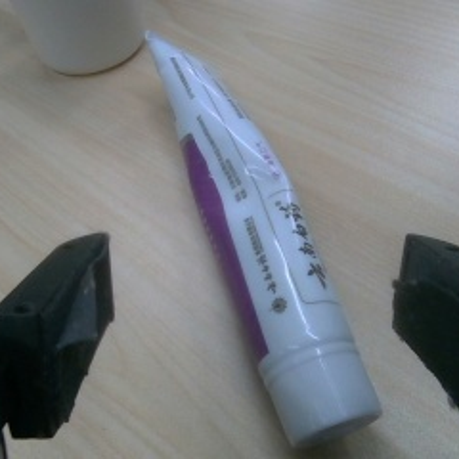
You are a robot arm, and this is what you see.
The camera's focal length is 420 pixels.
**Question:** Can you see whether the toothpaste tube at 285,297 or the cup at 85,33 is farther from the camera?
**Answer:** cup

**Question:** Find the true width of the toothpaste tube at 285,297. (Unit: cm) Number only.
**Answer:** 3.3

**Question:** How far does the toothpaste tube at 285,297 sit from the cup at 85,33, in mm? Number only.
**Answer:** 187

